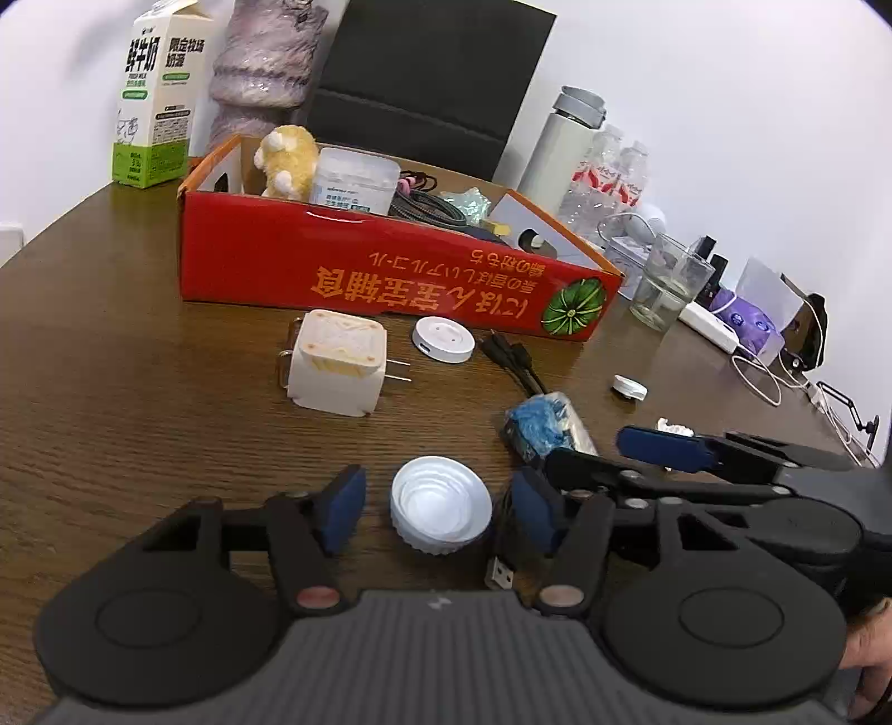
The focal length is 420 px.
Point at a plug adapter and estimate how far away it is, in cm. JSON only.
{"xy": [335, 363], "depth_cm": 17.7}
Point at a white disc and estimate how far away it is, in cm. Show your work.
Location: (444, 339)
Endpoints: (413, 329), (472, 351)
Size in pixels = √((472 − 413)² + (351 − 329)²) = 63 px
Actual size ≈ 4.0 cm
Distance from the camera = focal length × actual size ÷ size in pixels = 420 × 4.0 ÷ 63 = 26.7 cm
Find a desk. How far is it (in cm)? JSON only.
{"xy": [112, 424], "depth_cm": 14.0}
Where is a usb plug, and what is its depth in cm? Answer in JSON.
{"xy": [500, 575], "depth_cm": 14.3}
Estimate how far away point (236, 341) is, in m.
0.21
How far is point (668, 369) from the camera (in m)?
0.39
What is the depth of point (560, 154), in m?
0.47
